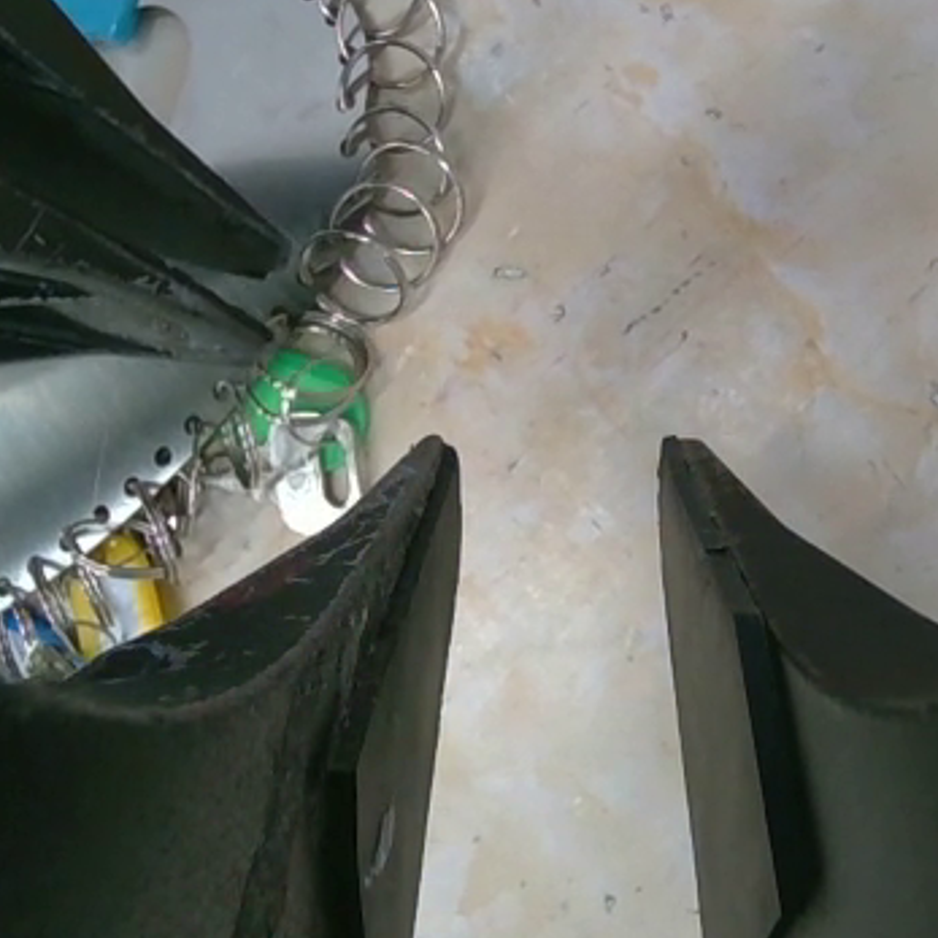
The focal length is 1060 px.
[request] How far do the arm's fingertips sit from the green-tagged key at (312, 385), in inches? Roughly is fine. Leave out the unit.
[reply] 3
